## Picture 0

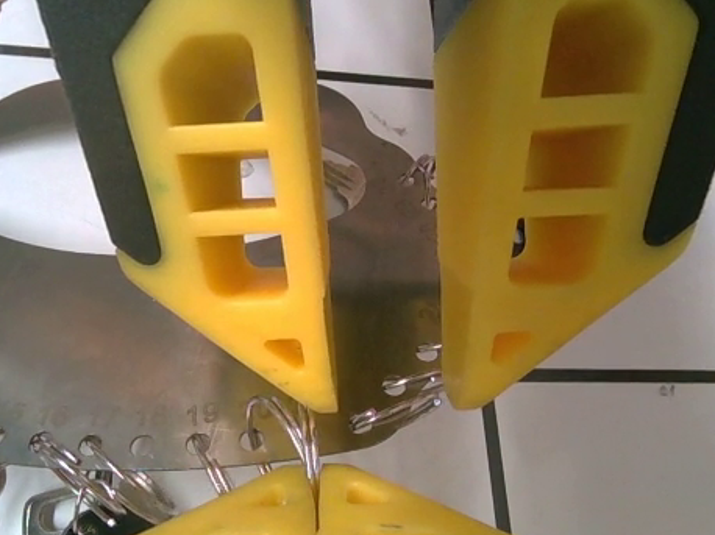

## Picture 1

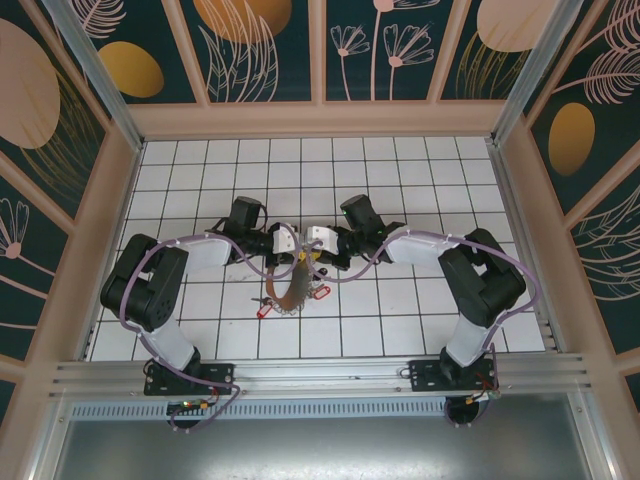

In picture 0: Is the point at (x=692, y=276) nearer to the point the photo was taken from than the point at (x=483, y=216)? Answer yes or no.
No
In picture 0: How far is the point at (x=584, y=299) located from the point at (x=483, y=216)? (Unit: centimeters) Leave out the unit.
1.9
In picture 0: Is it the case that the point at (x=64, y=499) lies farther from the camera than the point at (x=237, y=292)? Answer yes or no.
Yes
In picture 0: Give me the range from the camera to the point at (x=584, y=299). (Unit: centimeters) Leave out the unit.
8.2
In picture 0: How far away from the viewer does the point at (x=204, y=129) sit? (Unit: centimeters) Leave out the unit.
7.0
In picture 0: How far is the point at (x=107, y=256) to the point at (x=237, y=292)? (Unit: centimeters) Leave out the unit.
9.2
